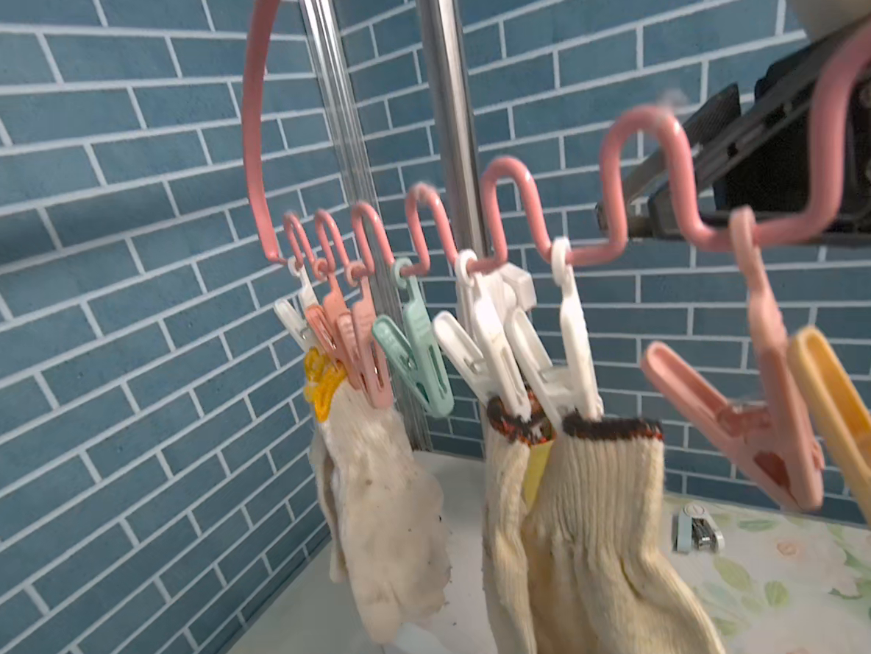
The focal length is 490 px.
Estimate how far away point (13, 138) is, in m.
0.43
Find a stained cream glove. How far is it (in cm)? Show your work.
Position in the image: (387, 497)
Edge pixels: (344, 383), (422, 618)
Size in pixels = √((422 - 344)² + (618 - 383)²) = 248 px
Actual size ≈ 16.2 cm
Distance from the camera = focal length × actual size / size in pixels = 490 × 16.2 / 248 = 32.0 cm
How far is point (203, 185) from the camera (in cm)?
58.0
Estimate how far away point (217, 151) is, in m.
0.59
